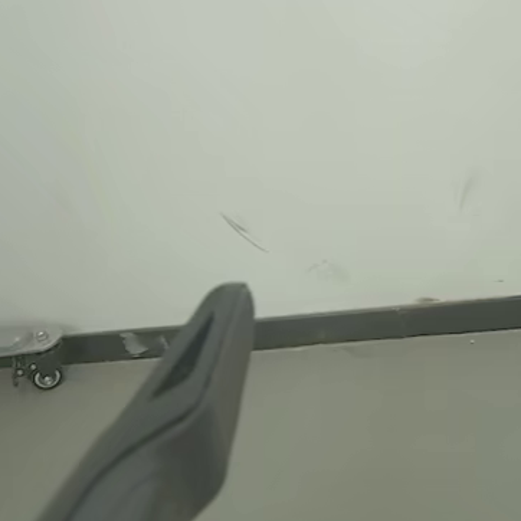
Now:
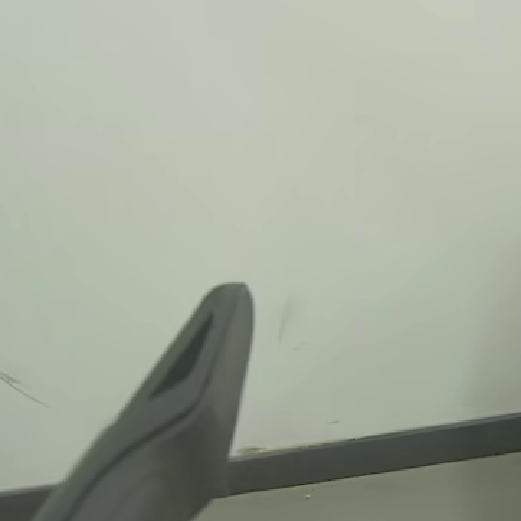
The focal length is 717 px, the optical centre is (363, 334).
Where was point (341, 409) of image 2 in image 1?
[512, 267]
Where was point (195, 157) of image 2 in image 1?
[414, 34]
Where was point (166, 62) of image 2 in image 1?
out of view
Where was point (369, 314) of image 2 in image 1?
out of view
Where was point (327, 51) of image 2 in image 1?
out of view
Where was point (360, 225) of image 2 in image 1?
out of view
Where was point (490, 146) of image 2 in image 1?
out of view
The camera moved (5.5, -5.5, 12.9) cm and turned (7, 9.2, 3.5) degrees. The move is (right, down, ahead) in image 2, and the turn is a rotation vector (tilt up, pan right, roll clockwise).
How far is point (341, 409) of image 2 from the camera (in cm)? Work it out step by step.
In image 1: (512, 267)
Lens distortion: small
With the camera's turn undone = (512, 267) rotated by (-7, -9.2, -3.5) degrees = (393, 350)
Disparity in y = 350 − 409 = -59 px
Pixels from centre = 350 − 334 = 16 px
Depth = (focal length × move down − pixels from centre × move ahead) ÷ disparity = (717 × (-5.5) − 16 × 12.9) ÷ (-59) = (-3943.5 − 206.4) ÷ (-59) = -4149.9 ÷ (-59) = 70.3 cm
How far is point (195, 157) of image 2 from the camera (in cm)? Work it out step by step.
In image 1: (414, 34)
Lens distortion: small
With the camera's turn undone = (414, 34) rotated by (-7, -9.2, -3.5) degrees = (284, 133)
Disparity in x = 284 − 195 = 89 px
Pixels from centre = 284 − 363 = -79 px
Depth = (focal length × move right − pixels from centre × move ahead) ÷ disparity = (717 × 5.5 − (-79) × 12.9) ÷ 89 = (3943.5 − (-1019.1)) ÷ 89 = 4962.6 ÷ 89 = 55.8 cm
